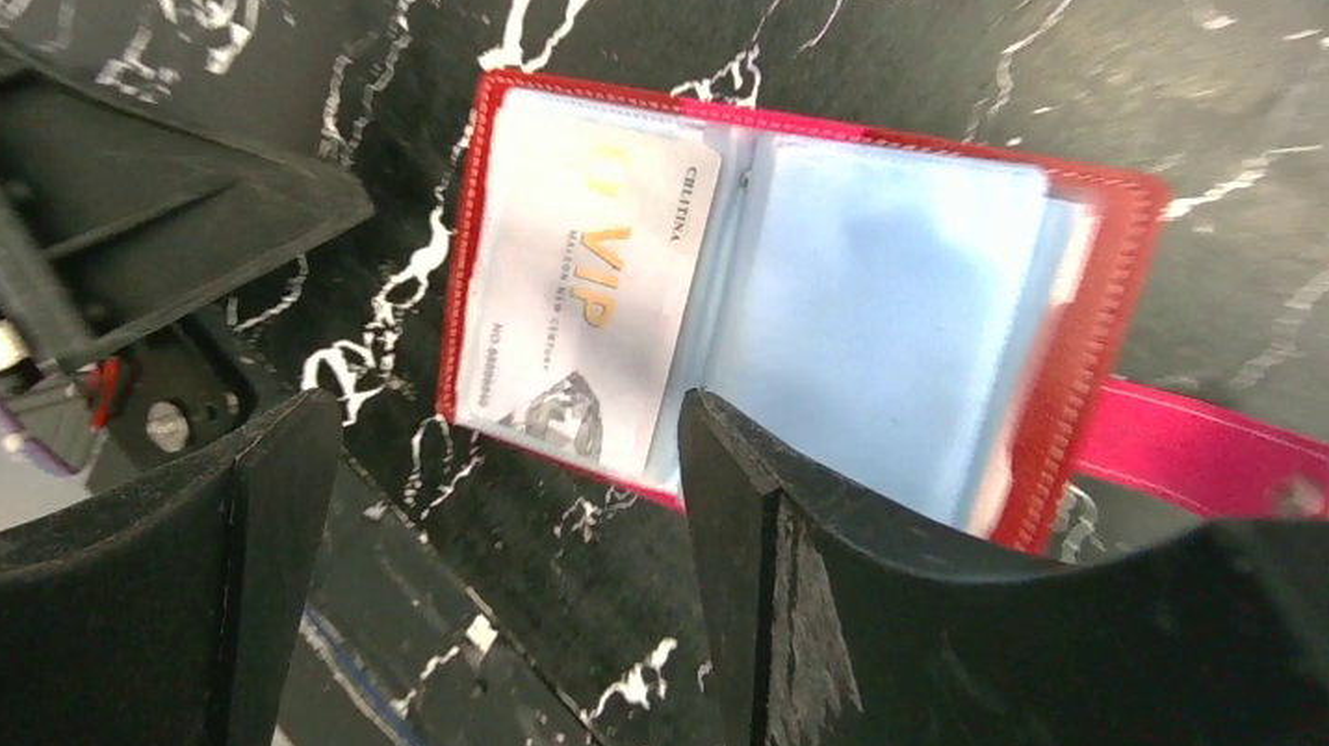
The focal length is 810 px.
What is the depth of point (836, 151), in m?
0.174
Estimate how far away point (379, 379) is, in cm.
26.0
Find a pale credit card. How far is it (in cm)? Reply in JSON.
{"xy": [600, 190], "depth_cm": 20.3}
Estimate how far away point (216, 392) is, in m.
0.295
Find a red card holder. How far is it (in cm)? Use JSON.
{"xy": [1120, 193], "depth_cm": 15.7}
